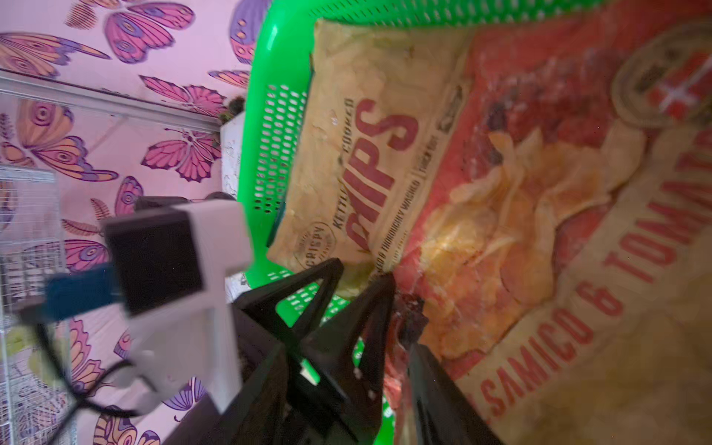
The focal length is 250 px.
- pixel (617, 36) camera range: 9 cm
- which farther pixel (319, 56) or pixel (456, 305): pixel (319, 56)
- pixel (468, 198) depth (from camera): 13 cm
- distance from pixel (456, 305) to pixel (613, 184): 8 cm
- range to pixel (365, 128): 18 cm
